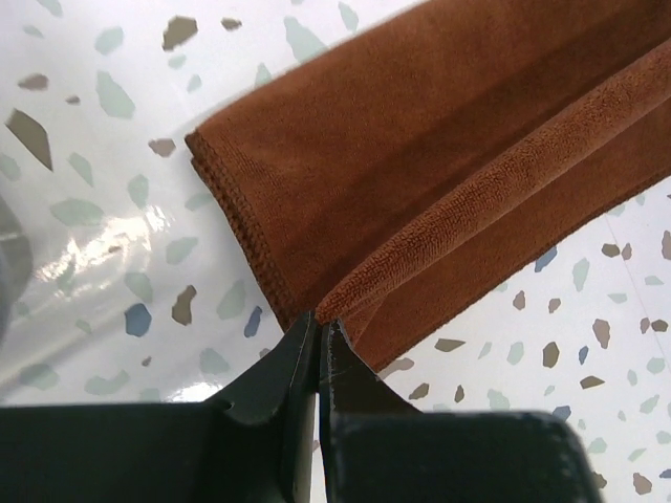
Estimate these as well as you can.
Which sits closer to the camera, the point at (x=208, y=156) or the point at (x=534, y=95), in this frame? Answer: Going with the point at (x=208, y=156).
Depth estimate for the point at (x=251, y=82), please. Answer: Estimated at 194mm.
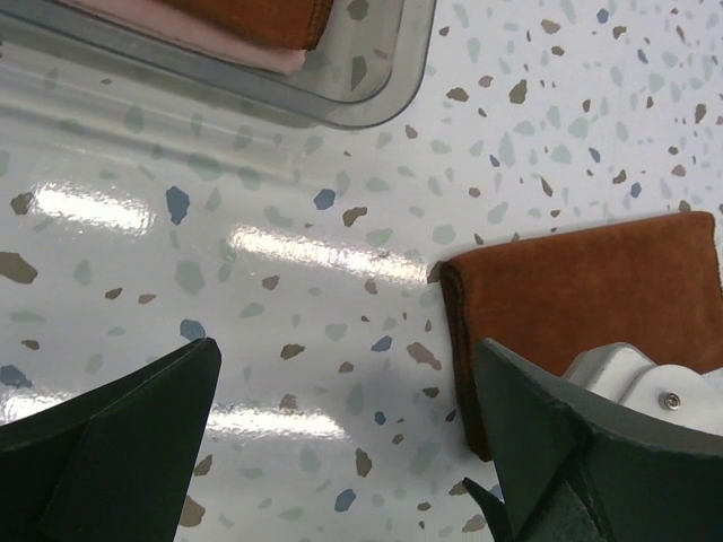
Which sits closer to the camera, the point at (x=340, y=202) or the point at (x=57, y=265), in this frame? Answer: Going with the point at (x=57, y=265).
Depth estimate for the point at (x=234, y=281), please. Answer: Estimated at 263mm.
